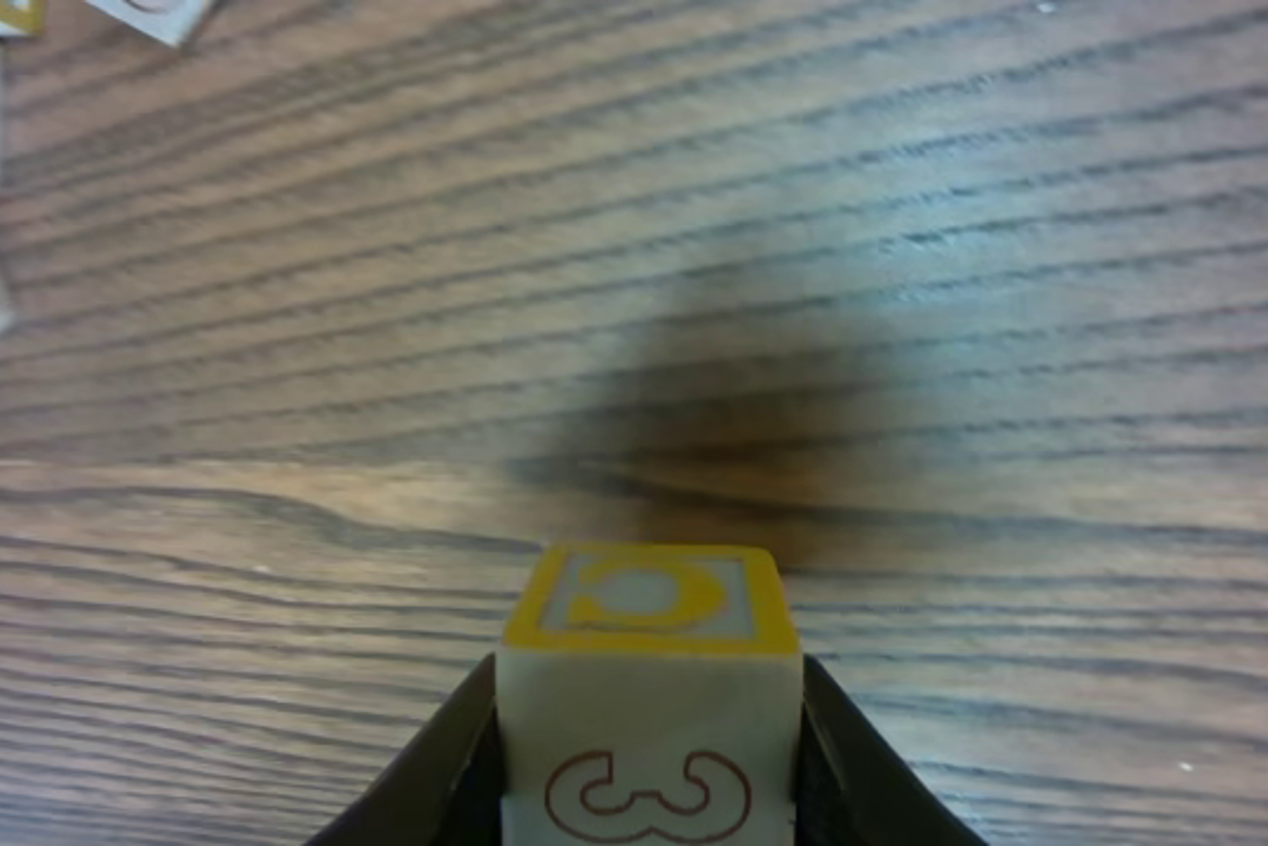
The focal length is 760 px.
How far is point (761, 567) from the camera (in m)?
0.094
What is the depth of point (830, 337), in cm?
12.4
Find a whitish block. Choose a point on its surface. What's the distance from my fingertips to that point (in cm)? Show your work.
Where the fingertips would meet: pixel (644, 700), depth ≈ 9.5 cm
Whitish block: pixel (649, 661), depth ≈ 7.3 cm
Ahead = object depth − fingertip depth = 7.3 − 9.5 = -2.2 cm
Right of the fingertips ≈ 0.1 cm
Down from the fingertips ≈ -1.2 cm
Distance = √(ahead² + right² + down²) = √((-2.2)² + 0.1² + (-1.2)²) = 2.5 cm
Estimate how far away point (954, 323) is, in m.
0.120
